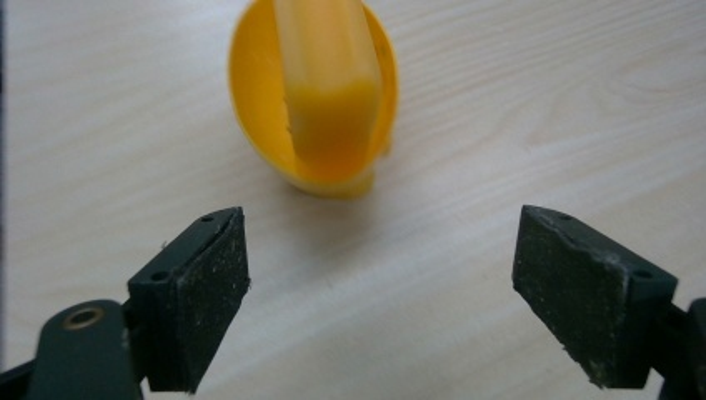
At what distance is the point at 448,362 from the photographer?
0.159 meters

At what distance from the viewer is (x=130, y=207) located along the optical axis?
188mm

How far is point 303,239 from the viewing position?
0.182m

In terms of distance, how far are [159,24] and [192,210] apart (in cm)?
15.2

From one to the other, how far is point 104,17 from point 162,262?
0.268 m

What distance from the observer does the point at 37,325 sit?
16.1 centimetres

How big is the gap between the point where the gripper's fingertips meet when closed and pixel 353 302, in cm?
6.9

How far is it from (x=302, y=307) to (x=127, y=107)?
163 millimetres

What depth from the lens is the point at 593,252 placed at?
0.070m

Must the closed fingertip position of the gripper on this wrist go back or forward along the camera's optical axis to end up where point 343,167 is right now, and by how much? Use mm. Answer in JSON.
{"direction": "forward", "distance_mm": 35}

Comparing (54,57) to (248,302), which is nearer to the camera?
(248,302)

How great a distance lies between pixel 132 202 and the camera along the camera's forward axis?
0.190 meters

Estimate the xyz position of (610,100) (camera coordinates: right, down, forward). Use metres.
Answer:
(0.164, -0.063, 0.229)

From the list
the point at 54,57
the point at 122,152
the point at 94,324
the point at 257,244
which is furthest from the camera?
the point at 54,57

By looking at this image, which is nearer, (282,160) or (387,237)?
(282,160)

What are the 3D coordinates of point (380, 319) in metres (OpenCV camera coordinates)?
(0.013, 0.055, 0.166)

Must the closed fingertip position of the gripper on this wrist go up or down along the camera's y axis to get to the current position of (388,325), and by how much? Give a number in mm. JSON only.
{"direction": "down", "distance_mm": 50}

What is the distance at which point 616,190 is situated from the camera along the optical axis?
0.655ft

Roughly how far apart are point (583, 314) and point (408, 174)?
0.135m

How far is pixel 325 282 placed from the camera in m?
0.173

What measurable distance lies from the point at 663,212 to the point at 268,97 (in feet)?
0.718

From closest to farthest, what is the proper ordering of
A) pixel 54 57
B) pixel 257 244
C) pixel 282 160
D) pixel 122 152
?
pixel 282 160 → pixel 257 244 → pixel 122 152 → pixel 54 57

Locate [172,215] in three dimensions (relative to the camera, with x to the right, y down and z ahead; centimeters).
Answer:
(-9.4, 0.8, 18.7)

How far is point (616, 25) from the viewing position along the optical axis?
0.260 meters

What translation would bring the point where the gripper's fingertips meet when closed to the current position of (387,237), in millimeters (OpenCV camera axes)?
(8, 11, 70)

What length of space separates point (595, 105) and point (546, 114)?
0.111 feet

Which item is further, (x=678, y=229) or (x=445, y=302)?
(x=678, y=229)
